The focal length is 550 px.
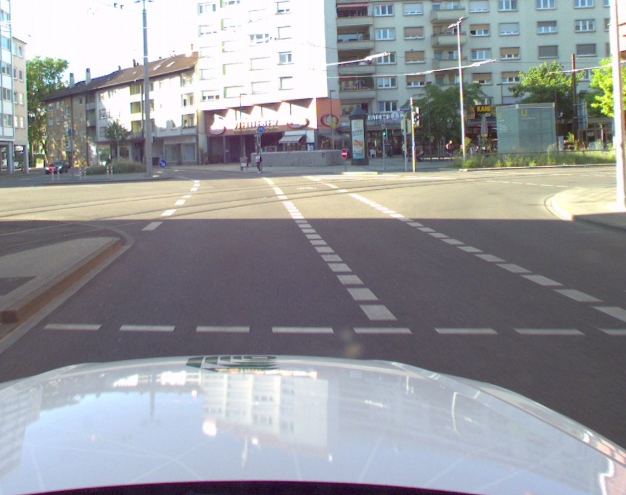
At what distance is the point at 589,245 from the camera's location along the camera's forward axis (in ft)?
31.7

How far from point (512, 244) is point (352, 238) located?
99.2 inches

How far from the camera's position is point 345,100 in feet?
210

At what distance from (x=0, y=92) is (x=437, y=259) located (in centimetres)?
5814

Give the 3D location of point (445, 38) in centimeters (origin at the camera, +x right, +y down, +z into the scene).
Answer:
(1442, -2295, 6105)

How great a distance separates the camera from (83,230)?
10884 millimetres

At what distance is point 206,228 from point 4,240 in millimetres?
3862

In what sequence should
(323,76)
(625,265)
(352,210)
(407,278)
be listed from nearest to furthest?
(407,278), (625,265), (352,210), (323,76)

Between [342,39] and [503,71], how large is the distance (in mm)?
18554

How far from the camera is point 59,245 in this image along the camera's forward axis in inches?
326

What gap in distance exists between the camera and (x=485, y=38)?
208 feet

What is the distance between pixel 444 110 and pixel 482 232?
41.4m

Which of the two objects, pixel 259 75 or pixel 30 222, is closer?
pixel 30 222

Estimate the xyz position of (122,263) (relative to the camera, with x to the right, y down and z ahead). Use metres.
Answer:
(-2.66, 0.23, 7.45)

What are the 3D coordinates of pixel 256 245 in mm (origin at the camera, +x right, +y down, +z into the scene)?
(-971, -54, 9161)

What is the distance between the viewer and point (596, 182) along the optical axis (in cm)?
2132

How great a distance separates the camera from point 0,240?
975cm

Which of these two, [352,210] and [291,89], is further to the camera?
[291,89]

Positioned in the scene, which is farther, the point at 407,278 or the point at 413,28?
the point at 413,28

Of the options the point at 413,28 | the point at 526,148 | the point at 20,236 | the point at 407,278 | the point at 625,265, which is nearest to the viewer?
the point at 407,278

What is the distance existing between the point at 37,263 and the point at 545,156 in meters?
33.0

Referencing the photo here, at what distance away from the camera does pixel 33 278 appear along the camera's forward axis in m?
6.08

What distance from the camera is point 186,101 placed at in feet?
234
